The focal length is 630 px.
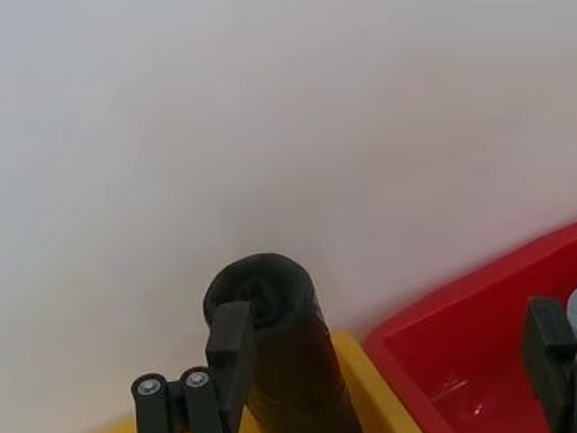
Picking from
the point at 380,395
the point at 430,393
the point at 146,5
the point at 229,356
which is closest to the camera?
the point at 229,356

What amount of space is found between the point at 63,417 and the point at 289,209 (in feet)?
0.49

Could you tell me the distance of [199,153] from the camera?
0.27 m

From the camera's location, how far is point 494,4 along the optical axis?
29.0cm

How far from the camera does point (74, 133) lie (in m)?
0.25

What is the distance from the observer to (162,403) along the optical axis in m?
0.14

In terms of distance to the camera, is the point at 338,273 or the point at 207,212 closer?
the point at 207,212

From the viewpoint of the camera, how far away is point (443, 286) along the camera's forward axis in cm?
35.2

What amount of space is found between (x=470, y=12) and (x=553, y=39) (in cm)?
5.6

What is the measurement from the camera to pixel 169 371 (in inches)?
12.39

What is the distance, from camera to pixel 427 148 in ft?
1.02

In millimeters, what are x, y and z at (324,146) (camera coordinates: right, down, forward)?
(17, -31, 290)

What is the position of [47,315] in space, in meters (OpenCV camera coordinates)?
(-0.103, 0.043, 0.283)

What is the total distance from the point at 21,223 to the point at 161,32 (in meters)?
0.09

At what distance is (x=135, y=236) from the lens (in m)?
0.28

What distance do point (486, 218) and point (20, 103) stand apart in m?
0.23

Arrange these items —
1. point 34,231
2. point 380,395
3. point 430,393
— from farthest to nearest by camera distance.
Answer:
point 430,393 > point 380,395 > point 34,231

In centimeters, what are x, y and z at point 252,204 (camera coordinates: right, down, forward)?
(-1.5, -0.5, 29.0)

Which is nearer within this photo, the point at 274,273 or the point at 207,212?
the point at 274,273

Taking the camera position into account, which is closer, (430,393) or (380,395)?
(380,395)

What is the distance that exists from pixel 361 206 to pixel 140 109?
11.3 centimetres

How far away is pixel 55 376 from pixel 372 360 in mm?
151

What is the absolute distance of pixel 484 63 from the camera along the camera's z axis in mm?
302
